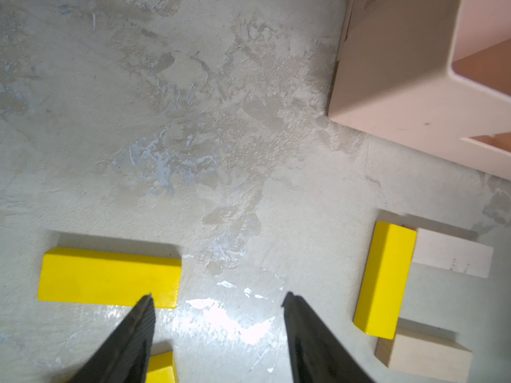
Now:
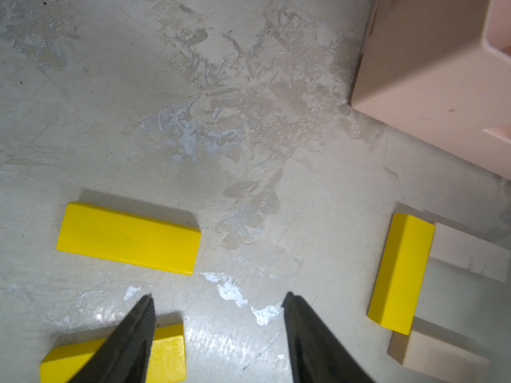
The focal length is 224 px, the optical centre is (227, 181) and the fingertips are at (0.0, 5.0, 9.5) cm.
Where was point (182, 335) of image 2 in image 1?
[172, 365]
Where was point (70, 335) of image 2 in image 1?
[64, 374]
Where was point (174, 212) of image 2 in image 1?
[154, 245]
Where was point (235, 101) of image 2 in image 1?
[208, 126]
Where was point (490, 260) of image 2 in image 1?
[472, 259]
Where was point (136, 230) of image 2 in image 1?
[117, 271]
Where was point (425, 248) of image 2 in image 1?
[408, 254]
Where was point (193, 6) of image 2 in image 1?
[156, 29]
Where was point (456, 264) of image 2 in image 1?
[439, 266]
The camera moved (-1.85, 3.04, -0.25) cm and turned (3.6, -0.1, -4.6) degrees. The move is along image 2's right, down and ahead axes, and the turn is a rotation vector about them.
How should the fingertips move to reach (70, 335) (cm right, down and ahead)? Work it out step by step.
Match in image 1: (64, 374)
Lens distortion: small, but non-square pixels can throw off triangulation
Depth by eye ≈ 15.7 cm
Right of the camera ≈ -11.0 cm
Down from the camera ≈ 10.2 cm
From the fingertips = (right, down, depth) - fingertips = (-11.0, 10.2, 15.7) - (0.0, 5.0, 9.5) = (-11.0, 5.2, 6.2) cm
Between the fingers? no
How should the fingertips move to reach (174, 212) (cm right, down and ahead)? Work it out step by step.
Match in image 1: (154, 245)
Lens distortion: small
Corrected for the turn = (154, 245) rotated by (-3.6, 0.1, 4.6) degrees = (147, 254)
Disparity in y = 254 - 212 = 42 px
Pixels from centre = 254 - 181 = 73 px
Depth = (focal length × move down - pixels from centre × move ahead) / disparity = (224 × 3.04 - 73 × (-0.25)) / 42 = (680.96 - (-18.25)) / 42 = 699.21 / 42 = 16.6 cm
Right of the camera ≈ -4.0 cm
Down from the camera ≈ 2.1 cm
From the fingertips = (right, down, depth) - fingertips = (-4.0, 2.1, 16.6) - (0.0, 5.0, 9.5) = (-4.0, -2.9, 7.1) cm
Between the fingers? no
